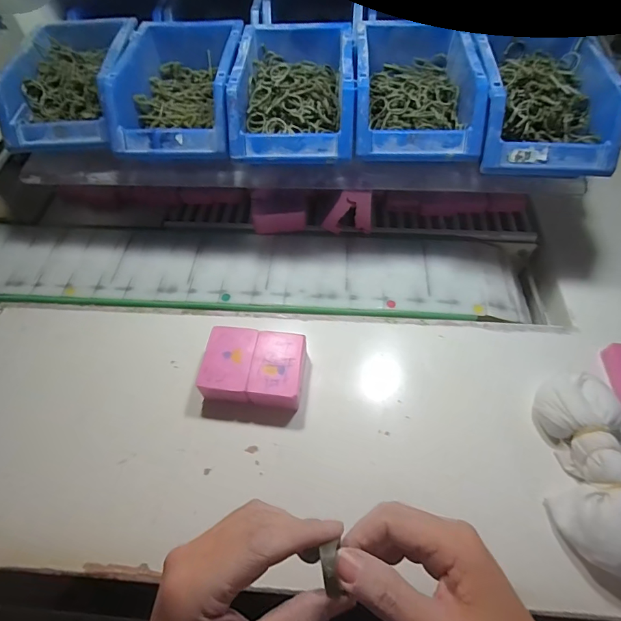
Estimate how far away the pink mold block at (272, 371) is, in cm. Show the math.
Endpoints: (282, 332), (271, 407)
True size: about 7.5 cm
Size in the image = sqrt((282 - 271)^2 + (407 - 332)^2) = 76 px
Focal length: about 390 px
Distance = focal length * true size / size in the image = 390 * 7.5 / 76 = 38.5 cm
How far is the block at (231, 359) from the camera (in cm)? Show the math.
Endpoints: (232, 326), (220, 400)
True size: about 7.6 cm
Size in the image = sqrt((232 - 220)^2 + (400 - 326)^2) = 75 px
Distance = focal length * true size / size in the image = 390 * 7.6 / 75 = 39.5 cm
